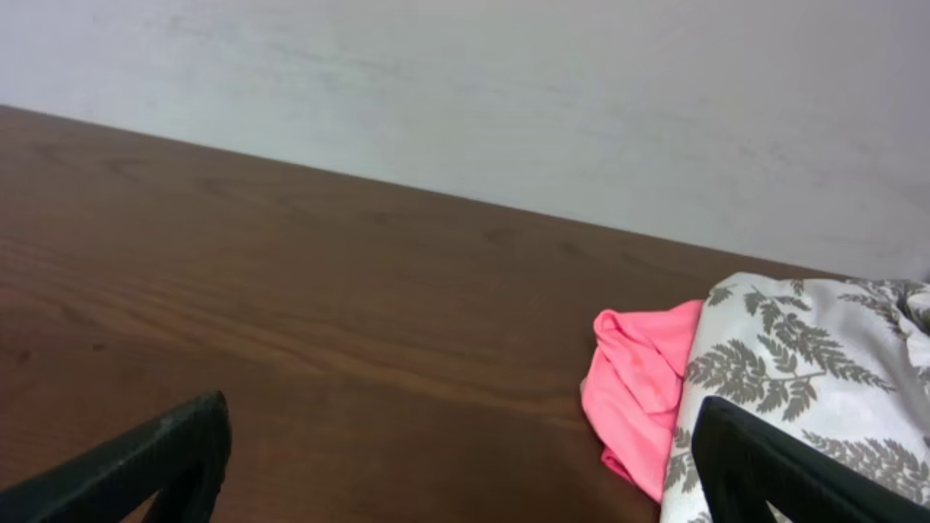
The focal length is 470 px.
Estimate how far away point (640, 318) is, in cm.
36.6
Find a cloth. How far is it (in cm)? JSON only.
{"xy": [631, 387], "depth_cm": 31.8}
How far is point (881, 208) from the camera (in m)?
0.568
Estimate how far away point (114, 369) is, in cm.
29.8
